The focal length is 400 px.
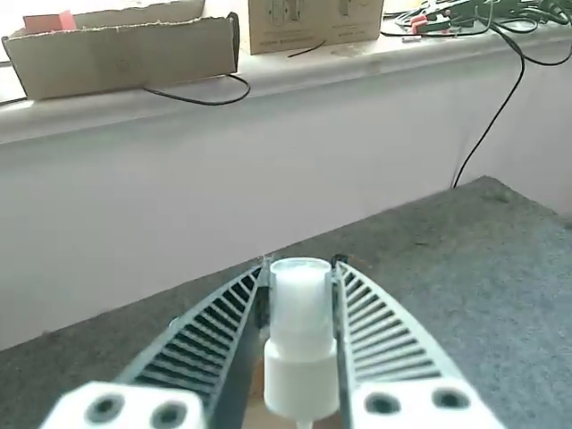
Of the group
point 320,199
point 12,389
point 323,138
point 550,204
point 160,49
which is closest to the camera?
point 160,49

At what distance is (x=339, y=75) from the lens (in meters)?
0.468

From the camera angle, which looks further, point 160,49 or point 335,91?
point 335,91

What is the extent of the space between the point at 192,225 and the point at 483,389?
36.5 cm

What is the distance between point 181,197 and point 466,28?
1.439 ft

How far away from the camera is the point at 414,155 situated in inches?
25.14

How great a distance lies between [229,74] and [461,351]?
374mm

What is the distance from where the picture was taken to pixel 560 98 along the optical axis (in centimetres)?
74.1

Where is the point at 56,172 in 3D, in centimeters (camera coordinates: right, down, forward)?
(-22.6, -4.0, 40.1)

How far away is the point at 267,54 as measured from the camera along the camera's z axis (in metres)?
0.467

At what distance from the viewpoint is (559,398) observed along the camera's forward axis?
385 mm

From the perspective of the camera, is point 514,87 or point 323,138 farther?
point 514,87

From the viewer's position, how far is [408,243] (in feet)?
1.962

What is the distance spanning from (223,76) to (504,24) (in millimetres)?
428

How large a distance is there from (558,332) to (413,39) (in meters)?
0.387

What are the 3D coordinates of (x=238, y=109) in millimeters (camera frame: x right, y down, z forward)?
(-54, -119, 459)

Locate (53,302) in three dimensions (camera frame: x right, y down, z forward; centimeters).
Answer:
(-26.6, 10.2, 46.4)

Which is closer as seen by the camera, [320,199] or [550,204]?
[320,199]

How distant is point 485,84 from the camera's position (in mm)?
636

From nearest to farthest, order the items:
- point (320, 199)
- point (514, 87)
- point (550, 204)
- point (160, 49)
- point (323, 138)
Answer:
1. point (160, 49)
2. point (323, 138)
3. point (320, 199)
4. point (514, 87)
5. point (550, 204)

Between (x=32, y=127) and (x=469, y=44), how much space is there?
516mm

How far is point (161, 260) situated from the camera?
0.507m

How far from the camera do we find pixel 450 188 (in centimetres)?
72.3
